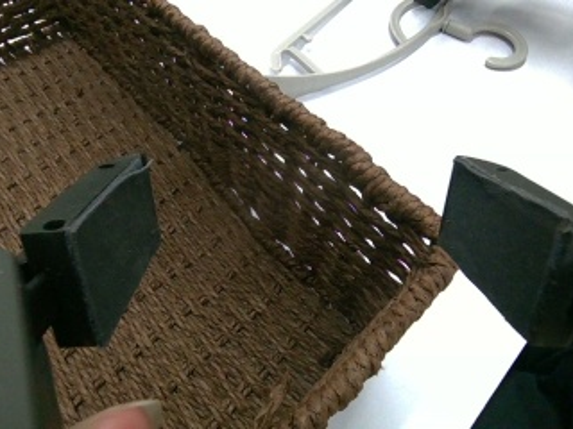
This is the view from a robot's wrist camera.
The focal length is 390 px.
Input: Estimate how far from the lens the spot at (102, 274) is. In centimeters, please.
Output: Roughly 7.7 cm from the viewpoint.
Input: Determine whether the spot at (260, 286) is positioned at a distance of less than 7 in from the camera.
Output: no
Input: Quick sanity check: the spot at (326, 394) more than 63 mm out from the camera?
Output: yes
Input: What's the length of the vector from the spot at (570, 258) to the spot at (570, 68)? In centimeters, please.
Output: It comes to 40.9 cm.
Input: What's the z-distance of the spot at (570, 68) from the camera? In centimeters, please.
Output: 37.9 cm from the camera.
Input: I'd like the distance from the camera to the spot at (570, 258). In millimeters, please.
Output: That's 71 mm.
